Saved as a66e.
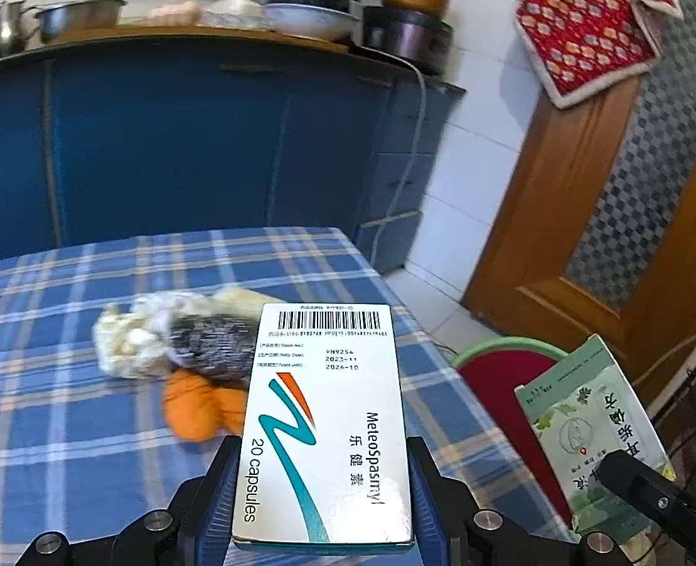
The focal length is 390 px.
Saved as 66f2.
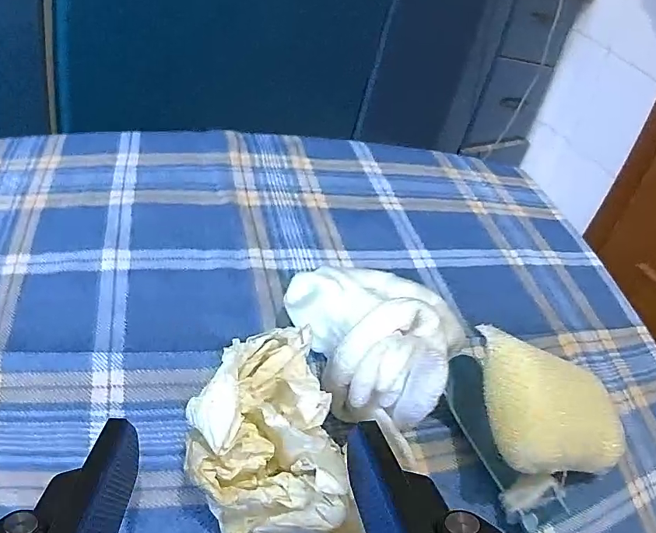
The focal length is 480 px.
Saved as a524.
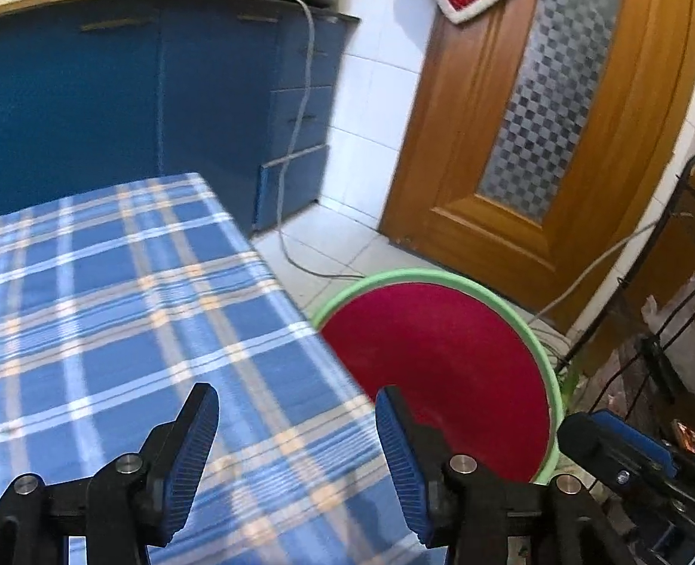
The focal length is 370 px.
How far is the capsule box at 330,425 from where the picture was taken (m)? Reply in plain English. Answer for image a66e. Approximately 0.108 m.
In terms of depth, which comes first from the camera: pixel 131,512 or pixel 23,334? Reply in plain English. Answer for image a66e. That's pixel 131,512.
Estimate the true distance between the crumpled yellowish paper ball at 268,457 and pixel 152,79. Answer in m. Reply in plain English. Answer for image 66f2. I get 0.464 m.
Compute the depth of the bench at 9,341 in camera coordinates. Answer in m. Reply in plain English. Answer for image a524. Maybe 0.172 m.
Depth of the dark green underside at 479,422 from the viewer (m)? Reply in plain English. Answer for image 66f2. Roughly 0.167 m.
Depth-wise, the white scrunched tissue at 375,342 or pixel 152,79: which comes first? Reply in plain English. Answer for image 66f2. Going with the white scrunched tissue at 375,342.
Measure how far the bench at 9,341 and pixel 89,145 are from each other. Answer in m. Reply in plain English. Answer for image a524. Straight line: 0.515 m.
